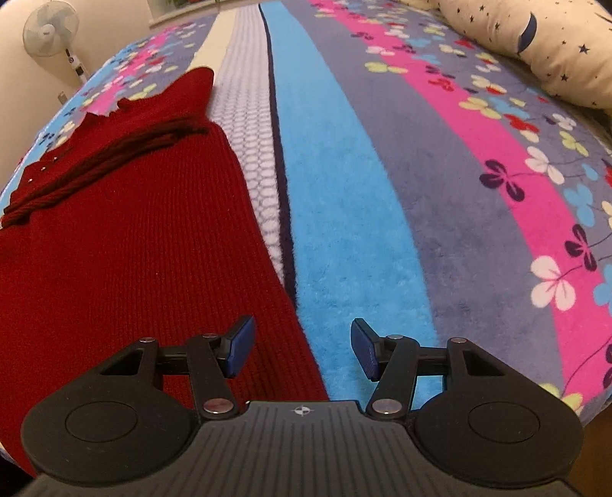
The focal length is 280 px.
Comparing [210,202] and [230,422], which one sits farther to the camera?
[210,202]

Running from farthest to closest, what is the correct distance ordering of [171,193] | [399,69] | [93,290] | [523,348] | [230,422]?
[399,69] > [171,193] > [93,290] > [523,348] > [230,422]

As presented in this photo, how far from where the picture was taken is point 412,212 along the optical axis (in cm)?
25.3

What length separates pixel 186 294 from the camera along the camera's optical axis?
0.721 ft

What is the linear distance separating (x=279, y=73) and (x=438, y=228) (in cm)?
41.0

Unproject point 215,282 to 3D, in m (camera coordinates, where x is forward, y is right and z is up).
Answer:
(0.222, -0.071, -0.021)

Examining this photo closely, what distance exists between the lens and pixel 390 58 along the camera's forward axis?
1.581 feet

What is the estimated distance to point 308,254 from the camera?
23.9 centimetres

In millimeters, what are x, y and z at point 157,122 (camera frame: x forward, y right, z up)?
(322, -198, 180)

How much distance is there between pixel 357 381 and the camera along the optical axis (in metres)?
0.185

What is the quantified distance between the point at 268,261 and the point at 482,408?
191 mm

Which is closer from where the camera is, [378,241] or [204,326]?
[204,326]

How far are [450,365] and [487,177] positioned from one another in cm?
28.9

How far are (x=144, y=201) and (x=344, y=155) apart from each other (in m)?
0.229

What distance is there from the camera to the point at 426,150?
299 mm

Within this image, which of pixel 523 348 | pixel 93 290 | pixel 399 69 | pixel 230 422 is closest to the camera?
pixel 230 422

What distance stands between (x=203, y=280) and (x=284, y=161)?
158 millimetres

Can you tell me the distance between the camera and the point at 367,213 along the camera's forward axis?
10.06 inches

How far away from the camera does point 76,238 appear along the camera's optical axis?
0.893 feet

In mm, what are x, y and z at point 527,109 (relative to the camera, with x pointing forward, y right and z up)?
(367, 425, 278)

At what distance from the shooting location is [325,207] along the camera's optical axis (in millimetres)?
263

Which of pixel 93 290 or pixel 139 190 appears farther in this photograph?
pixel 139 190

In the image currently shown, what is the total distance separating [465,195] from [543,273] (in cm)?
11.5
